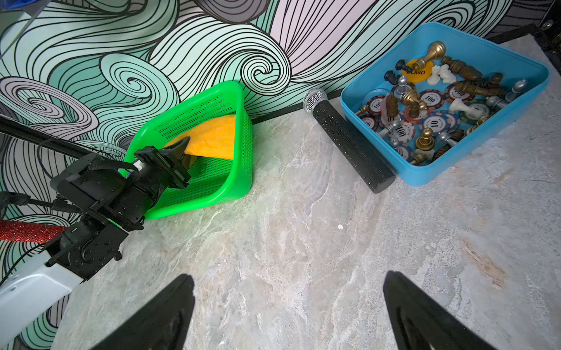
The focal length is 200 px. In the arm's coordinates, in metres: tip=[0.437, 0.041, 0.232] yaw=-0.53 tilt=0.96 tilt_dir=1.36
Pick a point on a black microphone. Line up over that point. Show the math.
Black microphone: at (352, 145)
Where the gripper would land: (350, 275)
Offset right in the picture ≈ 0.033 m
Offset up in the picture ≈ 0.175 m
Picture right, in the arm's axes = (cos(yaw), sin(yaw)) = (cos(-0.53), sin(-0.53)) = (0.863, -0.506)
Picture up, in the arm's axes = (-sin(yaw), cos(yaw)) = (0.506, 0.863)
Move = offset right · picture right + offset up · picture up = 0.033 · (0.863, -0.506) + 0.175 · (0.506, 0.863) = (0.117, 0.134) m
Goal = tip + move = (0.437, 0.041) + (0.117, 0.134) = (0.554, 0.175) m
Distance to move = √(0.117² + 0.134²) = 0.178 m
Lined up before moving (within 0.02 m)? 0.178 ≥ 0.02, so no
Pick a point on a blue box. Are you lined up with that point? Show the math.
Blue box: at (422, 173)
Where the gripper would land: (350, 275)
Offset right in the picture ≈ 0.110 m
Offset up in the picture ≈ 0.112 m
Picture right, in the arm's axes = (cos(yaw), sin(yaw)) = (cos(-0.53), sin(-0.53)) = (0.863, -0.506)
Picture up, in the arm's axes = (-sin(yaw), cos(yaw)) = (0.506, 0.863)
Move = offset right · picture right + offset up · picture up = 0.110 · (0.863, -0.506) + 0.112 · (0.506, 0.863) = (0.152, 0.041) m
Goal = tip + move = (0.437, 0.041) + (0.152, 0.041) = (0.589, 0.082) m
Distance to move = √(0.152² + 0.041²) = 0.157 m
Lined up (within 0.02 m)? 0.157 ≥ 0.02, so no
